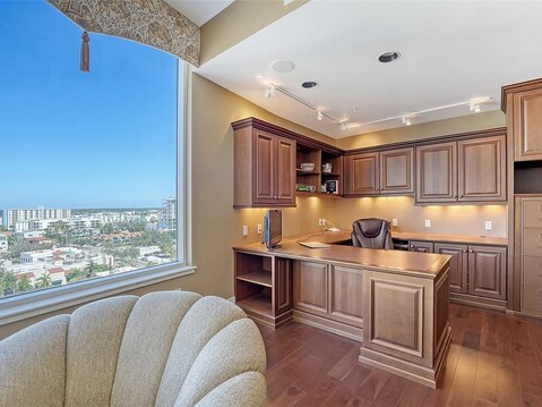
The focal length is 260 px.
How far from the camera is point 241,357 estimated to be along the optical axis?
2.84ft

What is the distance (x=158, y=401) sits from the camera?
1.09 metres

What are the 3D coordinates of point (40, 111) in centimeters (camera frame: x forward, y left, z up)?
(199, 158, 64)

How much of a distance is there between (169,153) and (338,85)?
2011 millimetres

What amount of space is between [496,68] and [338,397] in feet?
10.8

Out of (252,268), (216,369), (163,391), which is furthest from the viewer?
(252,268)

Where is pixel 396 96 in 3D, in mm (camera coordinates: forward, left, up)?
(3125, -1601, 1340)

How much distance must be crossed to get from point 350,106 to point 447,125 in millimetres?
1668

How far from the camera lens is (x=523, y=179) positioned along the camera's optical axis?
3.08 metres

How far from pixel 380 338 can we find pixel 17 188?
2.84m

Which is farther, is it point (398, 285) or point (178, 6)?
point (178, 6)

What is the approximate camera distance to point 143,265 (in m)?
2.62

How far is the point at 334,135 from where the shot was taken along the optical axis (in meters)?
4.97

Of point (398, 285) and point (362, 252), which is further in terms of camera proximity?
point (362, 252)

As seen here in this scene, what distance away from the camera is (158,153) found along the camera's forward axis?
2.72 metres

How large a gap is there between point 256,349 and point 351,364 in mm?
1597

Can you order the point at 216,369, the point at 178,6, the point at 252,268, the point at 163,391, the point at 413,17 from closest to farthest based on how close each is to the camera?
1. the point at 216,369
2. the point at 163,391
3. the point at 413,17
4. the point at 178,6
5. the point at 252,268

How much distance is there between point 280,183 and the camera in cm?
341

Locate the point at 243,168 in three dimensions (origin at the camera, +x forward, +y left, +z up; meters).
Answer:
(3.18, 0.30, 0.42)

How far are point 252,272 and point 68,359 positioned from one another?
233 cm

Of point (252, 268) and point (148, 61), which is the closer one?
point (148, 61)

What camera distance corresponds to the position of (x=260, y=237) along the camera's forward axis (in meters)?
3.62

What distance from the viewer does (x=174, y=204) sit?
2.84 metres
